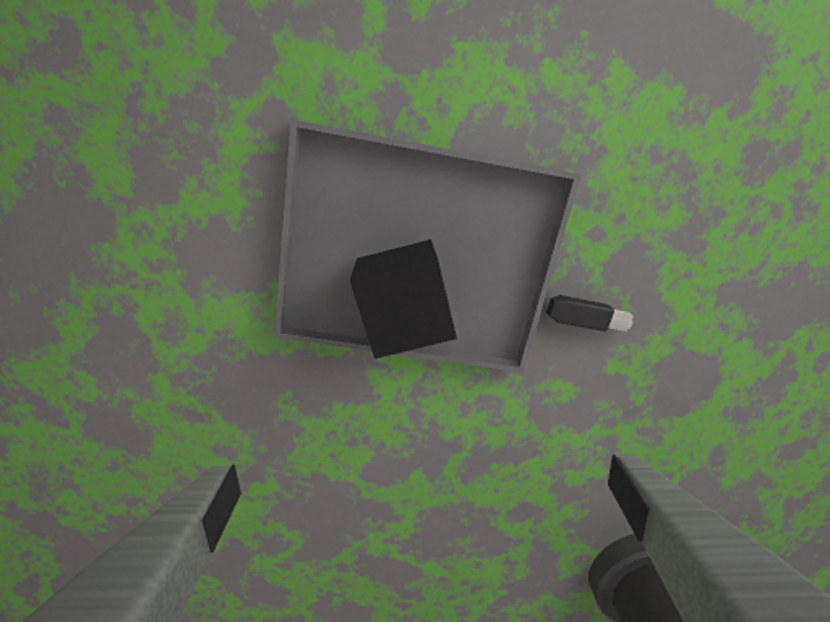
Q1. Gripper pointing at the plug with under 4 cm of offset from its axis? (yes/no)
A1. no

Q2. Where is the surface at column 461, row 551 vertically relative to where my hand is pointing, in the wrist camera image? Answer in centimeters.
A2. down: 23.6 cm

Q3. I need to point straight at the tray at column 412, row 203. How much left/right, how much up/down? Answer in centimeters.
A3. left: 0.3 cm, then up: 4.9 cm

Q4. Is the gripper more to the left than the surface at column 260, row 344 is? (yes/no)
A4. no

Q5. Robot, how far are your fingertips from the cube? Answer in centimeters.
A5. 12.8 cm

Q6. How far must I push the gripper forward so the fingertips line up with the plug? Answer in centimeters.
A6. 17.0 cm

